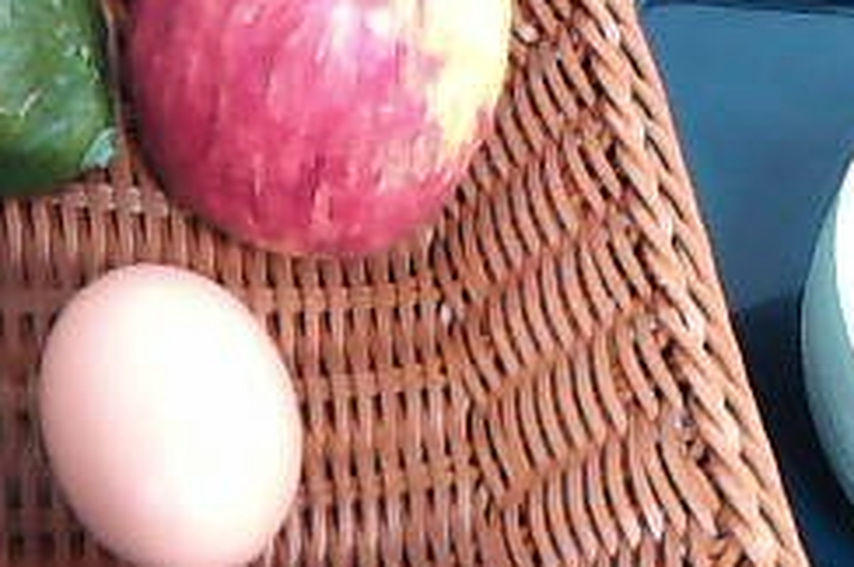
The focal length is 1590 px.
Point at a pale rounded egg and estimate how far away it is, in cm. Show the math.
Position in the image: (169, 404)
Edge pixels: (40, 423), (299, 423)
Apparent span = 299 - 40 = 259 px
Actual span ≈ 4.3 cm
Depth = focal length * actual span / apparent span = 1590 * 4.3 / 259 = 26.4 cm
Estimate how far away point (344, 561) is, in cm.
30.9
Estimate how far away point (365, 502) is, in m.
0.315
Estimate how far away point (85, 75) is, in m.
0.289
